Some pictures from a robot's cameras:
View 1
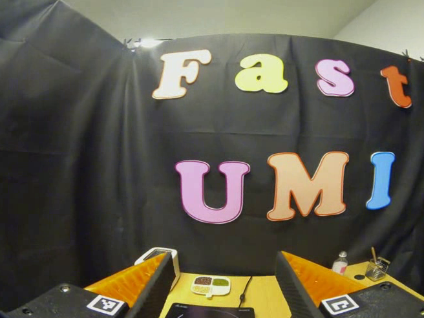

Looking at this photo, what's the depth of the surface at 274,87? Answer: ~78.1 centimeters
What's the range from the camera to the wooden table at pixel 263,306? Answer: ~52.5 centimeters
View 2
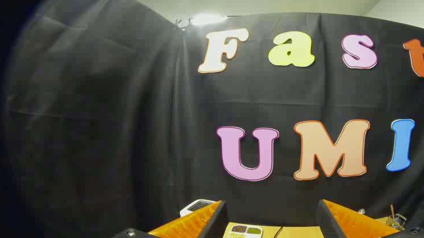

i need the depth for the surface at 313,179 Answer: ~65.9 centimeters
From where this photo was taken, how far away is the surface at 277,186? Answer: ~73.7 centimeters
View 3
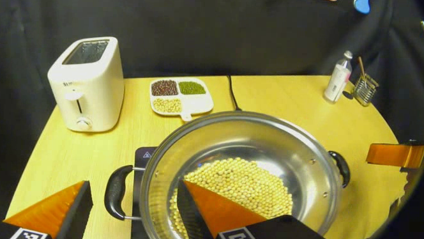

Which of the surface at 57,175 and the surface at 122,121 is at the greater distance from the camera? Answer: the surface at 122,121
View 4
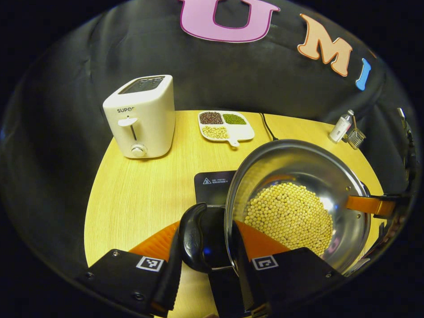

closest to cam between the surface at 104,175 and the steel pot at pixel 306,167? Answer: the steel pot at pixel 306,167
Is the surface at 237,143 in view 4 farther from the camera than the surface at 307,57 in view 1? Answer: no
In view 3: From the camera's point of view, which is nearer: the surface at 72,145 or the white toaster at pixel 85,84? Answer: the white toaster at pixel 85,84
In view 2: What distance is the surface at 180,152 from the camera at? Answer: ~95.2 centimeters
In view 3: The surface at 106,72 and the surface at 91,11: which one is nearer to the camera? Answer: the surface at 106,72
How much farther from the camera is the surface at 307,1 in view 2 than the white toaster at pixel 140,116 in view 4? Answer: 68.8 centimeters
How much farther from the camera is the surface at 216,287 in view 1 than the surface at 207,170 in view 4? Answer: 37.1 centimeters
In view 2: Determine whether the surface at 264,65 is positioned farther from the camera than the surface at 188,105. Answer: no
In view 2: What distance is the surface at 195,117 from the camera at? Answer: ~96.3 centimeters
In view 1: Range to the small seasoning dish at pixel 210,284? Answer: ~68.8 centimeters
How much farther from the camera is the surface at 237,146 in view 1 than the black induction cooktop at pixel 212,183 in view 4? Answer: 56.7 centimeters
